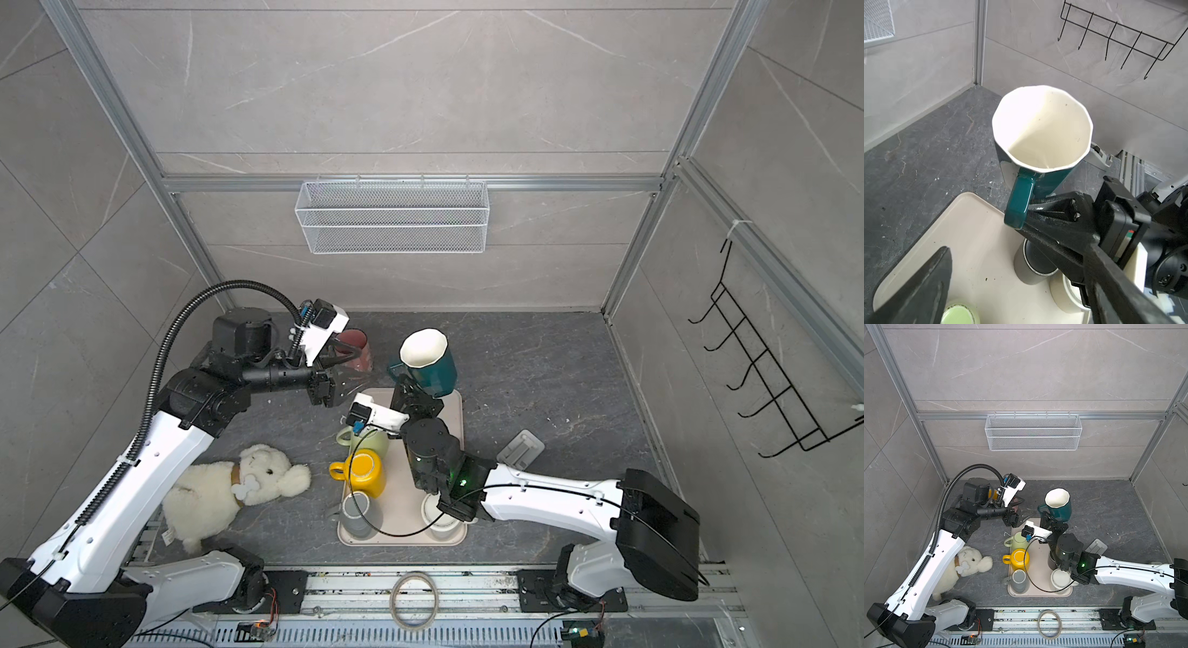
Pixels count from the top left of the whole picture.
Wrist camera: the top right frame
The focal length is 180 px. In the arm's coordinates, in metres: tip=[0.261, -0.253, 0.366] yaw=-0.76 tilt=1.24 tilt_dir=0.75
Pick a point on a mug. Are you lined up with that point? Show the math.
Mug: pixel (1042, 129)
Where the gripper would land if lowered vertically: (987, 318)
Error right in the image ≈ 0.032 m
Error up in the image ≈ 0.127 m
Image right, in the arm's axes = (cos(yaw), sin(yaw)) = (cos(-0.76), sin(-0.76)) = (0.725, -0.689)
Image up, in the arm's axes = (-sin(yaw), cos(yaw)) = (0.689, 0.725)
Move = error right · image right + error up · image up = 0.032 · (0.725, -0.689) + 0.127 · (0.689, 0.725) = (0.111, 0.070) m
New position = tip + move = (0.261, -0.253) + (0.111, 0.070) = (0.372, -0.183) m
Distance to move = √(0.111² + 0.070²) = 0.131 m
Lined up (within 0.02 m)? 0.131 ≥ 0.02, so no
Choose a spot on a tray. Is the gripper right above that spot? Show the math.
Tray: pixel (961, 213)
Where the gripper would land if lowered vertically: (987, 318)
Error right in the image ≈ -0.086 m
Error up in the image ≈ 0.189 m
Image right, in the arm's axes = (cos(yaw), sin(yaw)) = (cos(-0.76), sin(-0.76)) = (0.725, -0.689)
Image up, in the arm's axes = (-sin(yaw), cos(yaw)) = (0.689, 0.725)
Move = error right · image right + error up · image up = -0.086 · (0.725, -0.689) + 0.189 · (0.689, 0.725) = (0.068, 0.196) m
New position = tip + move = (0.261, -0.253) + (0.068, 0.196) = (0.329, -0.057) m
Distance to move = √(0.068² + 0.196²) = 0.207 m
Lined up (within 0.02 m)? 0.207 ≥ 0.02, so no
